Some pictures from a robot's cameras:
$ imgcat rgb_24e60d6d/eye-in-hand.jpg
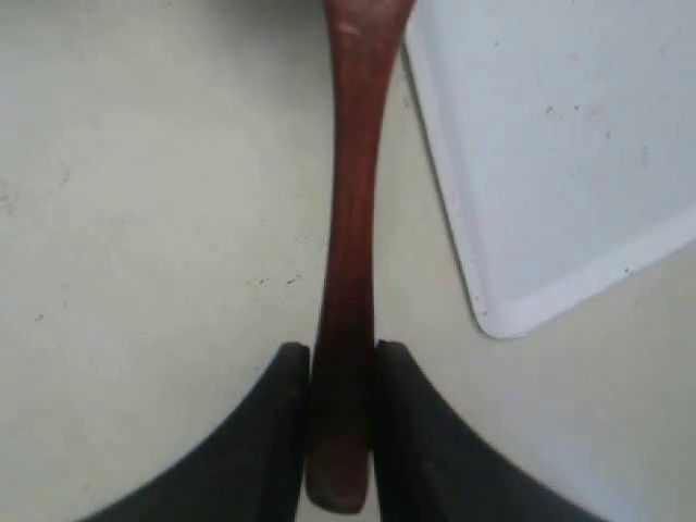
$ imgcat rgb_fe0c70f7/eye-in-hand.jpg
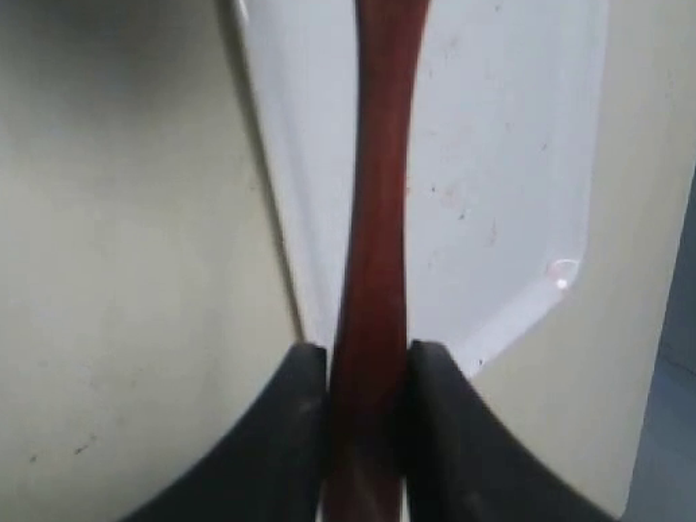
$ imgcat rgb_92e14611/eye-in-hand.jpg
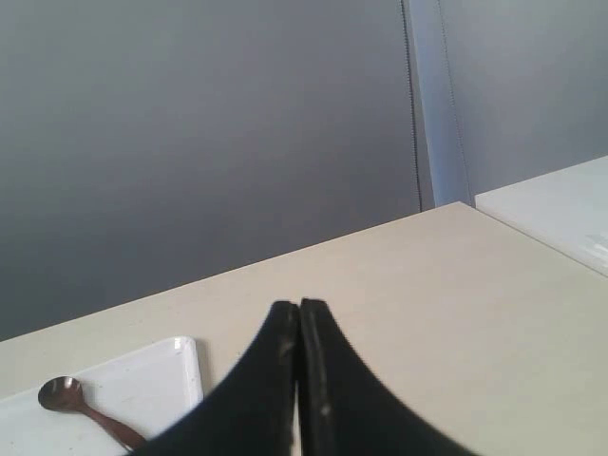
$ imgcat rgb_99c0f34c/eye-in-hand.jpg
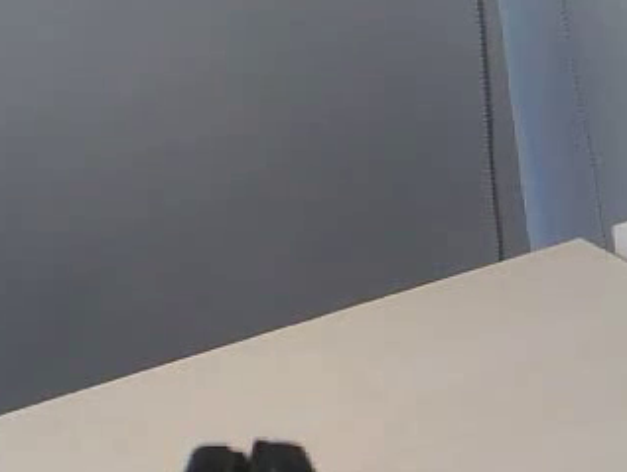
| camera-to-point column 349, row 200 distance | 99.2 cm. |
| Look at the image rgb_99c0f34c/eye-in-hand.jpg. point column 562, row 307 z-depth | 65.1 cm. |
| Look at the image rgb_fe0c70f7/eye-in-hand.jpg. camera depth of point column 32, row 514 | 21.4 cm. |
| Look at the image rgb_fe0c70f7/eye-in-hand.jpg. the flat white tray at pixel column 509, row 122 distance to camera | 29.7 cm. |
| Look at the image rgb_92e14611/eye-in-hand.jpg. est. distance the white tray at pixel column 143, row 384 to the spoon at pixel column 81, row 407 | 6.2 cm. |
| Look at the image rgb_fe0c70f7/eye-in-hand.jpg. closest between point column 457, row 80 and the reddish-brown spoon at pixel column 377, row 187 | The reddish-brown spoon at pixel column 377, row 187. |
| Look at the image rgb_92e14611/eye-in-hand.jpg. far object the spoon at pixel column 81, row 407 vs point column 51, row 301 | Point column 51, row 301. |
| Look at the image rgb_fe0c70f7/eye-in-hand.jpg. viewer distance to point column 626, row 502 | 70.9 cm. |
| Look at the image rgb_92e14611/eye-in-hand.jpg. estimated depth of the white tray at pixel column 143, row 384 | 48.4 cm. |
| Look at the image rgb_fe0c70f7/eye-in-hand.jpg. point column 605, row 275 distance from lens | 44.3 cm. |
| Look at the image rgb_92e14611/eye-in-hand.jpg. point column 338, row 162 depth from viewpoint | 96.6 cm. |
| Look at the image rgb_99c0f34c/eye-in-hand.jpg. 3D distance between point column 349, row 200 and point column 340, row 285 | 9.1 cm. |
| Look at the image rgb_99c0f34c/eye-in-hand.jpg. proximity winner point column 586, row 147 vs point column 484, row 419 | Point column 484, row 419. |
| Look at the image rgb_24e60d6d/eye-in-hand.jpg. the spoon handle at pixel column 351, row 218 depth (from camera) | 10.4 cm. |
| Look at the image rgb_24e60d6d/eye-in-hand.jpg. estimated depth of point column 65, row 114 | 18.7 cm. |
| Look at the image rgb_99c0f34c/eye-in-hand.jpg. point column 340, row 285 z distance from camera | 101.4 cm. |
